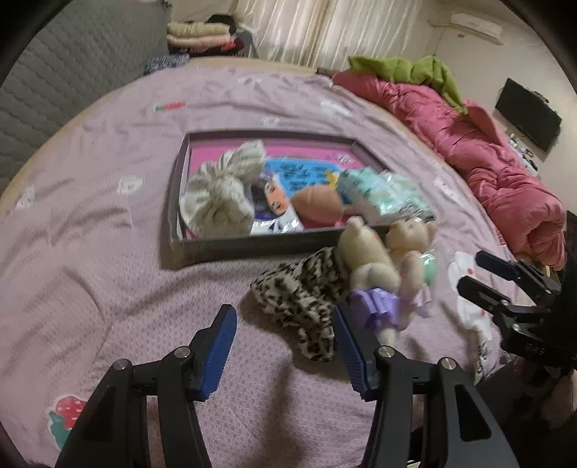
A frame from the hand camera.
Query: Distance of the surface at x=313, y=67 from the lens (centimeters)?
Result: 198 cm
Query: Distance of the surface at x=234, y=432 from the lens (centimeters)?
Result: 11 cm
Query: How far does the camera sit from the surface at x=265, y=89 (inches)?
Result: 20 in
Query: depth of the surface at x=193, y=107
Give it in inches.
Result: 15 in
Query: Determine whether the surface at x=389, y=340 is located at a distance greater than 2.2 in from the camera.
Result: yes
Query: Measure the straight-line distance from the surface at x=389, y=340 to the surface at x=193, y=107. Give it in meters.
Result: 0.53 m
